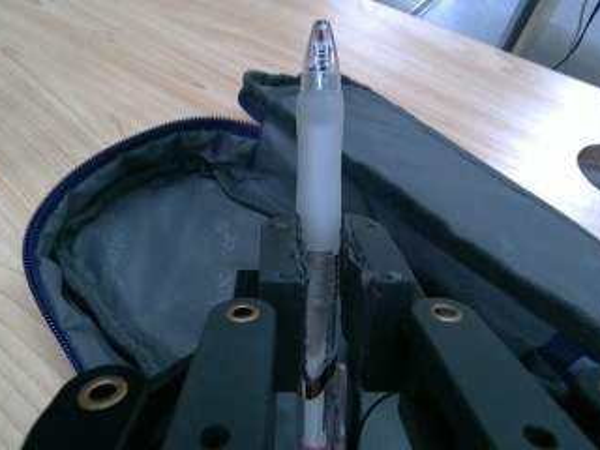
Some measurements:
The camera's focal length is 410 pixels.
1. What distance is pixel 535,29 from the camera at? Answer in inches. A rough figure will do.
Pixel 535,29 sits about 54 inches away.
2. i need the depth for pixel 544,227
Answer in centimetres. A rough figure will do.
Pixel 544,227 sits about 19 centimetres away.
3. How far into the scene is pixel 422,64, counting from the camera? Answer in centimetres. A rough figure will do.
Approximately 31 centimetres.
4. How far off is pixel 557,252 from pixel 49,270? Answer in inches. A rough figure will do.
Close to 8 inches.
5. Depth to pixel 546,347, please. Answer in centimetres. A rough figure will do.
About 14 centimetres from the camera.
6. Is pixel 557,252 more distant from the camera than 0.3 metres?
No.
